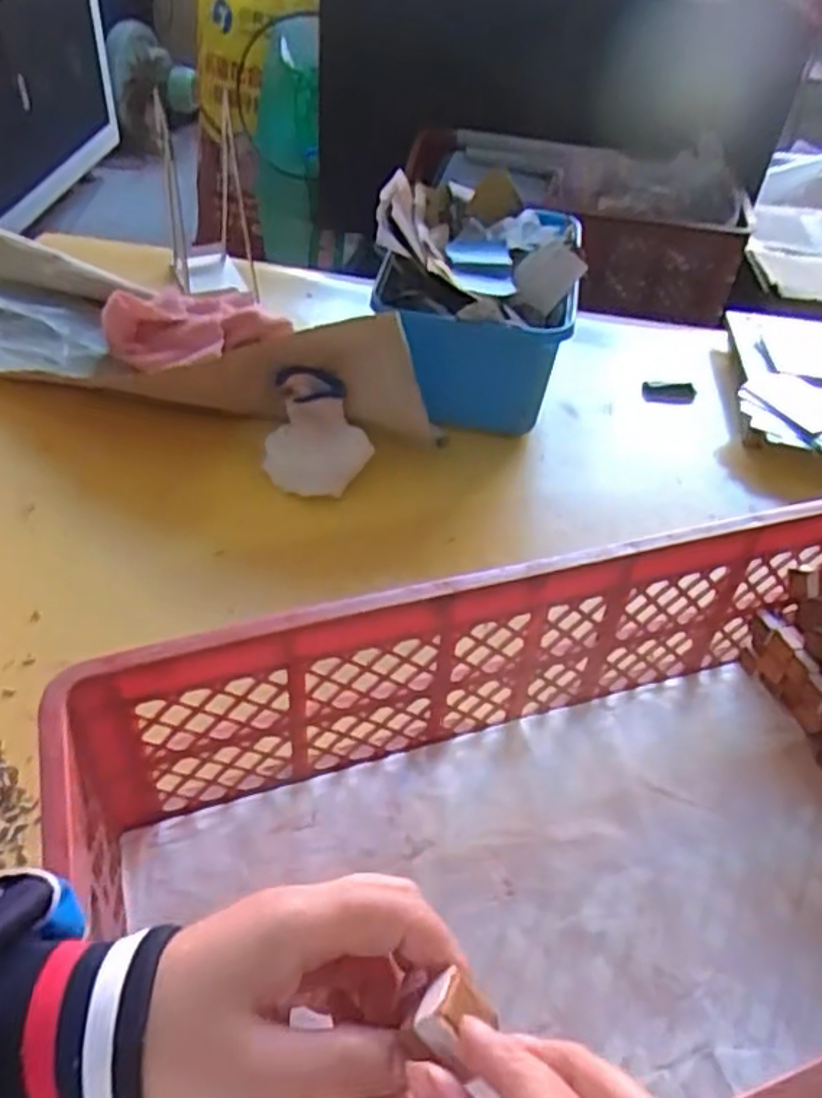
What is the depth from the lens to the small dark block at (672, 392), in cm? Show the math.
Edge pixels: (641, 392), (696, 394)
Physical size parallel to the image plane ≈ 7.1 cm
Size in pixels = √((696 - 641)² + (394 - 392)²) = 55 px
Focal length ≈ 830 px
Distance = focal length · physical size / size in pixels = 830 · 7.1 / 55 = 107.1 cm
